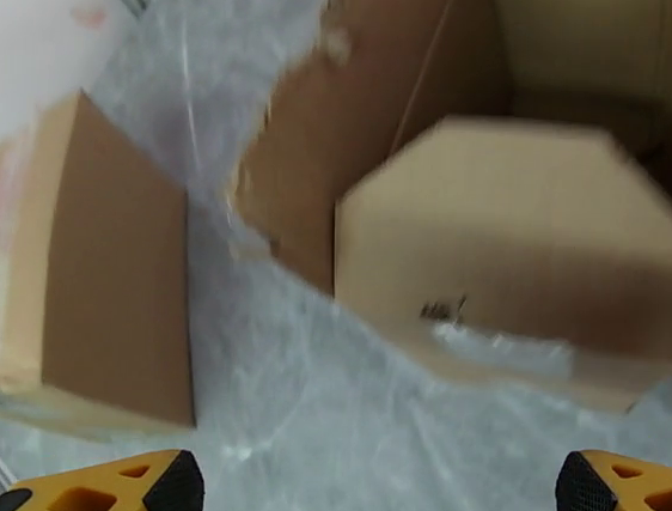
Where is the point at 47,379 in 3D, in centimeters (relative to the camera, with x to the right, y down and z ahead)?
(-16.2, 7.0, 23.8)

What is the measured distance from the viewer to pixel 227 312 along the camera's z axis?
1.321 ft

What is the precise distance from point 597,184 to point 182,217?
386mm

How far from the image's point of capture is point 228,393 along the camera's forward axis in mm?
374

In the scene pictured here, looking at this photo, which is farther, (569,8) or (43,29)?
(43,29)

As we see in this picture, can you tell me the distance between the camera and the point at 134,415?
31.0 cm

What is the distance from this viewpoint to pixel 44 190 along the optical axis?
0.29 m

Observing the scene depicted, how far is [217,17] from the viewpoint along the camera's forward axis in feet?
1.95

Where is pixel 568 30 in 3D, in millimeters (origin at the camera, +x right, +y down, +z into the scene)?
(152, -148, 282)

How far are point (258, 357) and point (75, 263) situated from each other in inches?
6.10

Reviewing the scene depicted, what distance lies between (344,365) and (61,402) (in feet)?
0.65

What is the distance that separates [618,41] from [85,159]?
37.6cm

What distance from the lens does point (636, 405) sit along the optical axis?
26.2 cm

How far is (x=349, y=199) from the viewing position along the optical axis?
0.17 m

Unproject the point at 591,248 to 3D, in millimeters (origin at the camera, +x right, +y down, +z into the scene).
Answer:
(75, -1, 136)

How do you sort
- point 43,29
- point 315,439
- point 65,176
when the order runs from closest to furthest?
1. point 65,176
2. point 315,439
3. point 43,29

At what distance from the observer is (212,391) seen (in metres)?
0.38

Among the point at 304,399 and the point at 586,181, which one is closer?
the point at 586,181

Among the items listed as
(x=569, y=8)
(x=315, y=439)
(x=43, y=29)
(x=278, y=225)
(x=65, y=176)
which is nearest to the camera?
(x=278, y=225)

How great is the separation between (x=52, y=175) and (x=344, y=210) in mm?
236

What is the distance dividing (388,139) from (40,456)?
0.48m

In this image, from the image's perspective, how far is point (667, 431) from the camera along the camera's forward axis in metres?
0.25

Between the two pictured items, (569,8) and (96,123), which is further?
(96,123)
